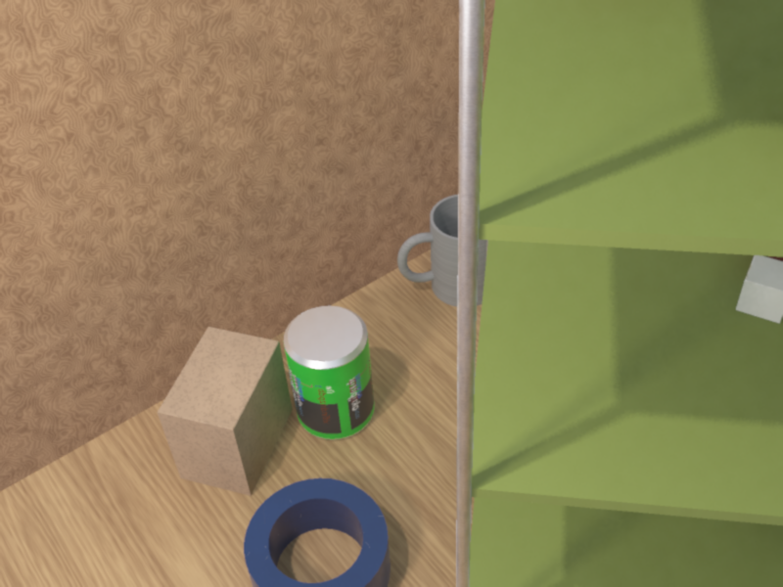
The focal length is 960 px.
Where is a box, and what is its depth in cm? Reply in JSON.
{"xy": [227, 410], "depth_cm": 79.5}
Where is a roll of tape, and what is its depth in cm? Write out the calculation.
Location: (311, 515)
Opposite edges: (246, 532), (387, 532)
Size in the image = 387 - 246 = 141 px
True size ≈ 11.4 cm
Distance = focal length × true size / size in the image = 960 × 11.4 / 141 = 77.6 cm
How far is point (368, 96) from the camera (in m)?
1.112
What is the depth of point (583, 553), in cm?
78.7
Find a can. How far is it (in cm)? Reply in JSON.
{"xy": [330, 371], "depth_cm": 81.6}
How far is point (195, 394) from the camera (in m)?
0.808
